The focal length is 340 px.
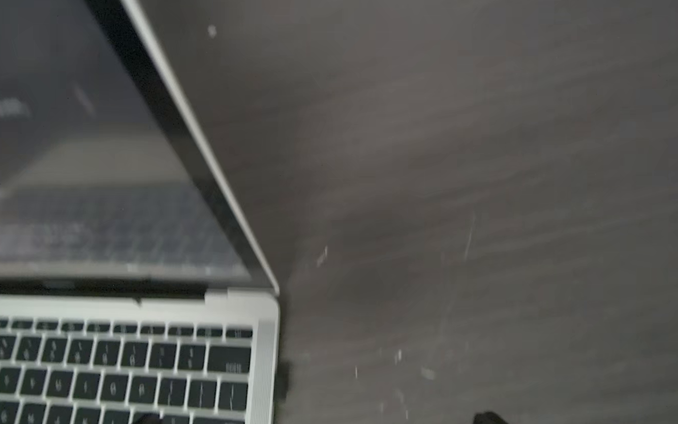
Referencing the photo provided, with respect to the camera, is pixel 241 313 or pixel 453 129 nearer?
pixel 241 313

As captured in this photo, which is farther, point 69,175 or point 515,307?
point 515,307

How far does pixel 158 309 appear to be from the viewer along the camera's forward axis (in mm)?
213

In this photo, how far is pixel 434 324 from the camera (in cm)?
20.2

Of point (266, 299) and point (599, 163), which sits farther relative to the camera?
point (599, 163)

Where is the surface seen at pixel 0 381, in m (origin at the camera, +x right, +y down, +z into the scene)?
(-0.218, 0.102, 0.204)

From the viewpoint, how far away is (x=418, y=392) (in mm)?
189

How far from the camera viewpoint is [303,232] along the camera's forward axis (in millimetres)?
227

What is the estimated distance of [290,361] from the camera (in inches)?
7.84

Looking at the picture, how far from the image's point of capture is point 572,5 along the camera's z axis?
0.916ft

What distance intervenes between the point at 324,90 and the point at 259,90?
5.2 cm

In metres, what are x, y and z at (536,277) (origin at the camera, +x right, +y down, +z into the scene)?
(0.117, 0.037, 0.207)

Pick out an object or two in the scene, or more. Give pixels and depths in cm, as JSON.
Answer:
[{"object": "wireless mouse receiver", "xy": [284, 380], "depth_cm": 19.5}, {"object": "laptop", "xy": [224, 302], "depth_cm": 21.0}]

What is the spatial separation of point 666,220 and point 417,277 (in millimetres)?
151

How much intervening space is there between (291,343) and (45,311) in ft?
0.558

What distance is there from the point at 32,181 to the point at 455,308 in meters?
0.218

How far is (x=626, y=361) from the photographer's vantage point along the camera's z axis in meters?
0.188

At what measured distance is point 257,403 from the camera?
0.189 meters
